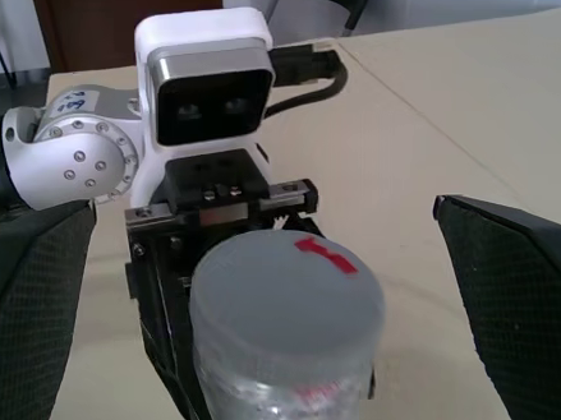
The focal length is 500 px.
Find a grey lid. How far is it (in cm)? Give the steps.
Position in the image: (285, 303)
Edge pixels: (191, 307), (384, 307)
Apparent size = 384 - 191 = 193 px
Physical size ≈ 4.1 cm
Distance = focal length · physical size / apparent size = 500 · 4.1 / 193 = 10.6 cm
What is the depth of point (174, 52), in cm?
16.5
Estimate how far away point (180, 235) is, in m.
0.185
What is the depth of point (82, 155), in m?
0.249
